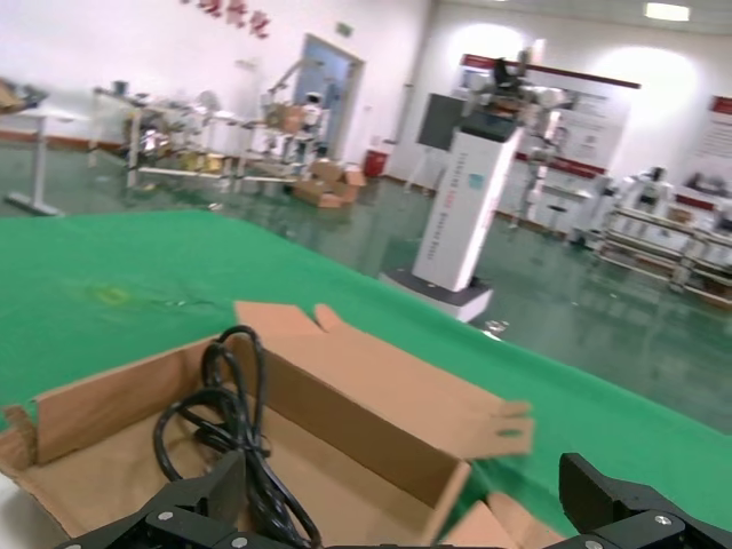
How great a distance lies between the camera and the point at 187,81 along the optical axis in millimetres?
4650

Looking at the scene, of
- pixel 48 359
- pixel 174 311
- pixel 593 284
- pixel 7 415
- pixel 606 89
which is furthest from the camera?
pixel 606 89

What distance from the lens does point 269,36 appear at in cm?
508.3

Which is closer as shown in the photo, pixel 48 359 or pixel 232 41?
pixel 48 359

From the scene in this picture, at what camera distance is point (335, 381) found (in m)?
0.409

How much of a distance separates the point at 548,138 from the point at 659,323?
8.154 feet

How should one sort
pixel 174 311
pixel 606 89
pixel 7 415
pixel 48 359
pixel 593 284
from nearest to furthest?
1. pixel 7 415
2. pixel 48 359
3. pixel 174 311
4. pixel 593 284
5. pixel 606 89

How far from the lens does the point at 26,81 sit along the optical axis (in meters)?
3.782

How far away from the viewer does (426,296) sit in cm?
235.5

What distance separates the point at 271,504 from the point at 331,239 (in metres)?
3.781

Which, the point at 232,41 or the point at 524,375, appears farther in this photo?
the point at 232,41

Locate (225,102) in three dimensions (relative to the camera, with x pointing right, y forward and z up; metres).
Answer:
(-1.600, 5.004, 1.963)

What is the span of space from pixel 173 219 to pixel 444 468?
0.717 metres

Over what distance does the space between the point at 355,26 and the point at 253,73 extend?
5.392 feet

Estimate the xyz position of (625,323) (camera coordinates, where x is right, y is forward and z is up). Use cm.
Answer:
(214.6, 372.1, -38.4)

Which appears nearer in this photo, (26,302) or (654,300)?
(26,302)

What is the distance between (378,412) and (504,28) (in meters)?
6.874

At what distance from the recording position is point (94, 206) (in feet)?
11.083

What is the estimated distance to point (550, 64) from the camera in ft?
19.283

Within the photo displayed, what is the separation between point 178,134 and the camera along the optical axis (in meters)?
4.498

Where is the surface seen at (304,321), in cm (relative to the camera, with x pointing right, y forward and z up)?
(-8.0, 56.6, -5.6)

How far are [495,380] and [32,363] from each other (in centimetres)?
50.4

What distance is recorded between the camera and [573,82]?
5.804m
